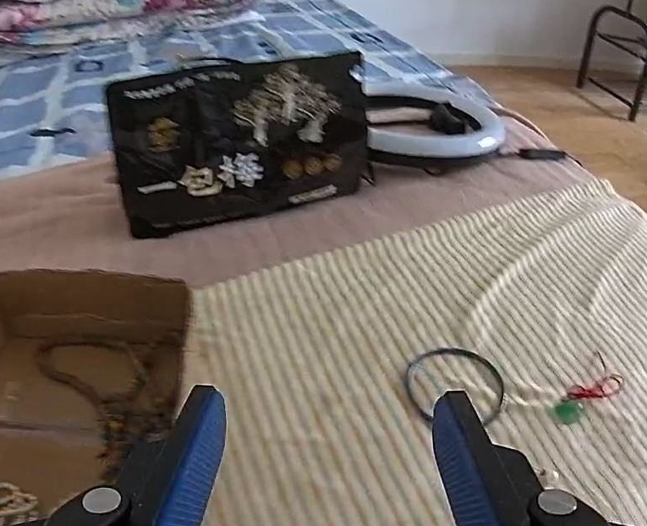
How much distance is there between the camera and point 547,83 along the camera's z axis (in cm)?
188.7

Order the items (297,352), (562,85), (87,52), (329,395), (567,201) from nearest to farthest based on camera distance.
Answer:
(329,395) → (297,352) → (567,201) → (87,52) → (562,85)

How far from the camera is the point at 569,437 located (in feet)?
1.024

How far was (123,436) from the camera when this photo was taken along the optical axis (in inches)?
11.48

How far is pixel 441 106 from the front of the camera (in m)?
0.671

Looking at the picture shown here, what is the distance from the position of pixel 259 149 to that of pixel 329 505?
1.021 feet

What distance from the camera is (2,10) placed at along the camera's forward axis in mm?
853

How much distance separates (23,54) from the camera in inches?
36.84

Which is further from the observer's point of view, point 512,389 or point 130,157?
point 130,157

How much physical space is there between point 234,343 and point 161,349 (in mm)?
53

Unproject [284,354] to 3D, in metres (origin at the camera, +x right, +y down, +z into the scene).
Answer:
(-0.027, 0.064, 0.362)

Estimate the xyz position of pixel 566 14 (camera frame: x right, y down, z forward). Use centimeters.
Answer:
(105.6, -108.5, 191.3)

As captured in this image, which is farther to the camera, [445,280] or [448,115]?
[448,115]

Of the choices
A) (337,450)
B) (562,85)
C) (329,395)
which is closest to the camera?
(337,450)

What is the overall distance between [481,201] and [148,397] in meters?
0.382

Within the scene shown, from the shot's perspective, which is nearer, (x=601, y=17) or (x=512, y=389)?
(x=512, y=389)

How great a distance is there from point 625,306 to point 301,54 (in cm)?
75.1

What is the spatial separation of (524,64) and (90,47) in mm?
1769

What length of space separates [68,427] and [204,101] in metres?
0.281

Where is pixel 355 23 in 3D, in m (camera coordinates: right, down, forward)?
(0.078, -0.584, 1.177)

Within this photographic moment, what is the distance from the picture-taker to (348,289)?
415 millimetres

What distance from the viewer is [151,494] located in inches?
3.08

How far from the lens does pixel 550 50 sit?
2012mm
